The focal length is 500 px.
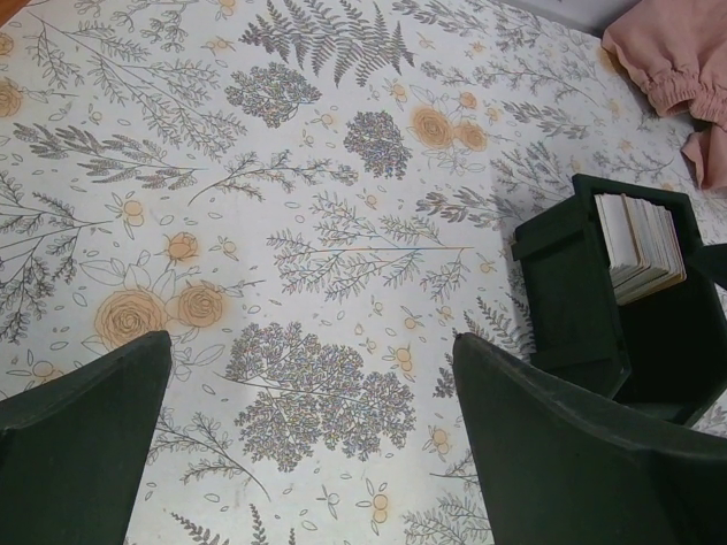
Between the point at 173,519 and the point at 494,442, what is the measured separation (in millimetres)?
211

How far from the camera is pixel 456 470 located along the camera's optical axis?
1.108ft

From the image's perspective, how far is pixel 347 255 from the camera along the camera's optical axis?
1.160 feet

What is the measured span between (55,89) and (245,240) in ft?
0.506

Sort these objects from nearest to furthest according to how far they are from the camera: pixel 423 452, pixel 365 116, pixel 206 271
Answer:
1. pixel 206 271
2. pixel 423 452
3. pixel 365 116

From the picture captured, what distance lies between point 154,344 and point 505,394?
0.091 metres

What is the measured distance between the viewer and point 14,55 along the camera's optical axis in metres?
0.293

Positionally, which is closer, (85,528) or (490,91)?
(85,528)

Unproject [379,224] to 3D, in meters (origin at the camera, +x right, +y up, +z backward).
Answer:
(0.011, 0.036, -0.374)

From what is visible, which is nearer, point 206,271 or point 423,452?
point 206,271

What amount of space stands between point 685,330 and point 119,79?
443 millimetres

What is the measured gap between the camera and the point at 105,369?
103 mm

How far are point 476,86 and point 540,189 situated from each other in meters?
0.112

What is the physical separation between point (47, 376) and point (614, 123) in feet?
1.873

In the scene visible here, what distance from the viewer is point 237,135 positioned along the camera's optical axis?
346 millimetres

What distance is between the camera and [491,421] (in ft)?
0.395

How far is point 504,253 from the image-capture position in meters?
0.420

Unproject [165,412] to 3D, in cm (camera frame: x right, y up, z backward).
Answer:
(-11.2, -7.9, -26.9)

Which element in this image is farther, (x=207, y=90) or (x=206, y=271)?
(x=207, y=90)

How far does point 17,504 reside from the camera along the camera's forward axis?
0.226ft

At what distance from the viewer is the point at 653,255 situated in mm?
363

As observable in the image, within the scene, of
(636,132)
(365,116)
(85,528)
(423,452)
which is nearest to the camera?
(85,528)

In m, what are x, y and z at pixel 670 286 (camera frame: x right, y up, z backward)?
(0.229, -0.011, -0.390)
